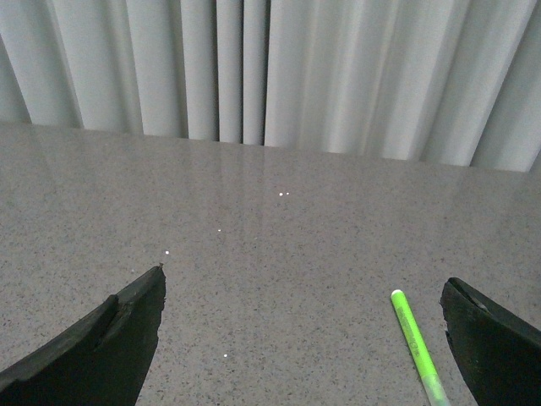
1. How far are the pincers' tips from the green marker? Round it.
Looks like 27 centimeters.
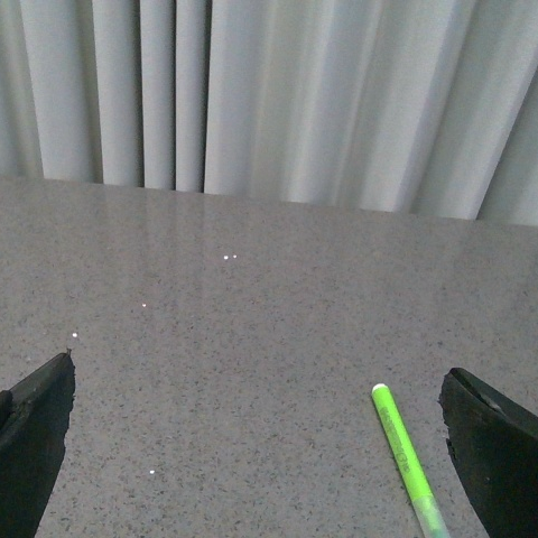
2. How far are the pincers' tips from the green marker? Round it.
Looks like 28 centimeters.
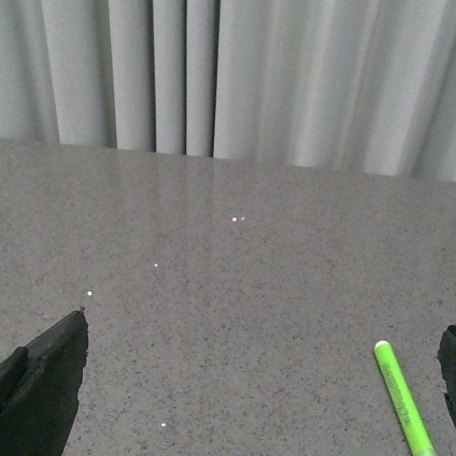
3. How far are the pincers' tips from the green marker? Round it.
Looks like 27 centimeters.
